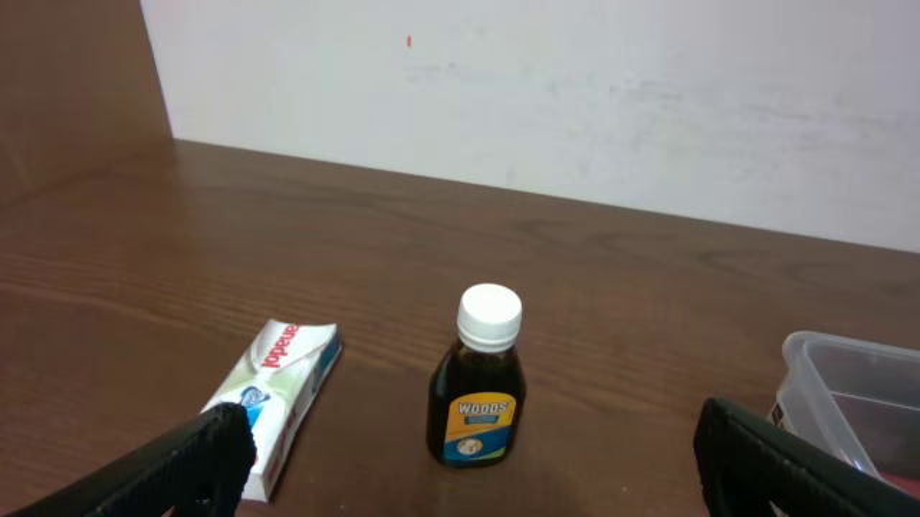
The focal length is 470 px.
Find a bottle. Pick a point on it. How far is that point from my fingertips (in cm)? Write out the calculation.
Where the fingertips would meet: at (460, 425), depth: about 9.5 cm
Bottle: at (477, 389), depth: about 23.2 cm
Forward = object depth - fingertip depth = 23.2 - 9.5 = 13.7 cm
Right of the fingertips: about 0.7 cm
Down from the fingertips: about 3.1 cm
Distance = sqrt(forward^2 + right^2 + down^2) = sqrt(13.7^2 + 0.7^2 + 3.1^2) = 14.1 cm
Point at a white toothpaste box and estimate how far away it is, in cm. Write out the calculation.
Location: (276, 378)
Edge pixels: (225, 380), (303, 418)
Apparent span = sqrt((303 - 225)^2 + (418 - 380)^2) = 87 px
Real span: about 5.0 cm
Distance = focal length * real span / apparent span = 470 * 5.0 / 87 = 27.0 cm
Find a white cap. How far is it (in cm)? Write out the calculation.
Location: (490, 302)
Edge pixels: (484, 350), (494, 285)
Apparent span = sqrt((494 - 484)^2 + (350 - 285)^2) = 66 px
Real span: about 3.2 cm
Distance = focal length * real span / apparent span = 470 * 3.2 / 66 = 22.8 cm
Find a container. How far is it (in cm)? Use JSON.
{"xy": [848, 395], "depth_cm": 24.9}
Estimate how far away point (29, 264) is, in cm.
39.2
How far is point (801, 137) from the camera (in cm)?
51.5
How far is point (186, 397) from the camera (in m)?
0.292
